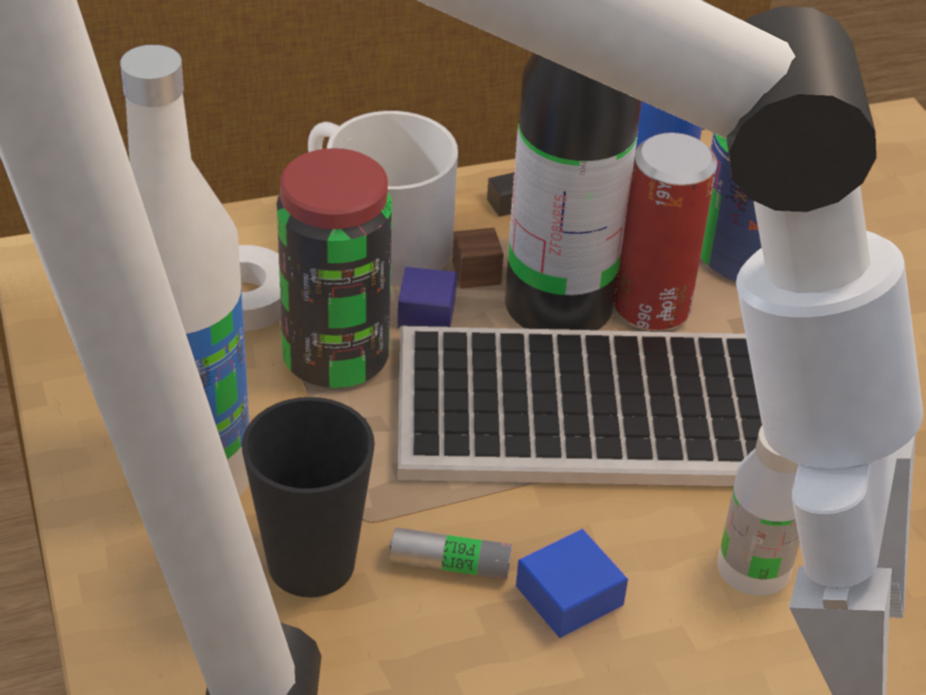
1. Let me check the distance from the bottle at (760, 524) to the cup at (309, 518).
Around 255 mm
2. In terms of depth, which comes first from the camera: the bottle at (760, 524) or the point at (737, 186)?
The bottle at (760, 524)
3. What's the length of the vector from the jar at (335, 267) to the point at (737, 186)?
Around 295 mm
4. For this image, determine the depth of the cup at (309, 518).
Around 934 mm
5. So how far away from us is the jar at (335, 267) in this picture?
Around 1041 mm
